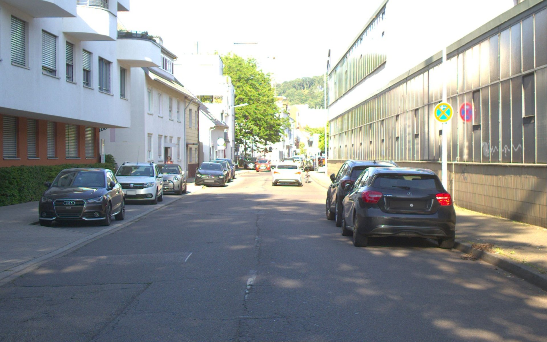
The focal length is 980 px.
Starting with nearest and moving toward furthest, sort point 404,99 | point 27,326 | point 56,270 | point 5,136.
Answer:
point 27,326, point 56,270, point 5,136, point 404,99

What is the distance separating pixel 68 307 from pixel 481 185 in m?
16.8

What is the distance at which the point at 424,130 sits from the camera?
3581cm

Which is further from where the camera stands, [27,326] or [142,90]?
[142,90]

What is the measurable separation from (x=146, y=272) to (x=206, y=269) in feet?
2.80

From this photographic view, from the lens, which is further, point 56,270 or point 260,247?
point 260,247

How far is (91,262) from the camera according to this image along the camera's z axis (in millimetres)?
14815

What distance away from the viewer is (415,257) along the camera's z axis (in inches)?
625

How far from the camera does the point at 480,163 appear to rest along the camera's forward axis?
2604cm

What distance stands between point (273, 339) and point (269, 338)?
0.23 ft

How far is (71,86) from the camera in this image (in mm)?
36856

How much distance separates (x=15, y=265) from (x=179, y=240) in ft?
15.0

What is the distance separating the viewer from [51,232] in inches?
829

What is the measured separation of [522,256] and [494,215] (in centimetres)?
951

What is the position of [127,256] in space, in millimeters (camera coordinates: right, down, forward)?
(-2341, 1423, 15803)

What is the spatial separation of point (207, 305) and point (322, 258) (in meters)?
5.24

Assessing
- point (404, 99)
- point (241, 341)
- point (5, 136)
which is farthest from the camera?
point (404, 99)

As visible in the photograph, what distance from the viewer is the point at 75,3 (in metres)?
31.6

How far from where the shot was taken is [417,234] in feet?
55.9

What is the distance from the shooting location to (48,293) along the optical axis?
11.7 m

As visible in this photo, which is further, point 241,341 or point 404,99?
point 404,99

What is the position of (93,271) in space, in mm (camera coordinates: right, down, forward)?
(-2480, 1442, 13606)

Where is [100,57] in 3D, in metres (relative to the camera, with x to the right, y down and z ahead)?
(-7.38, -4.71, 42.02)
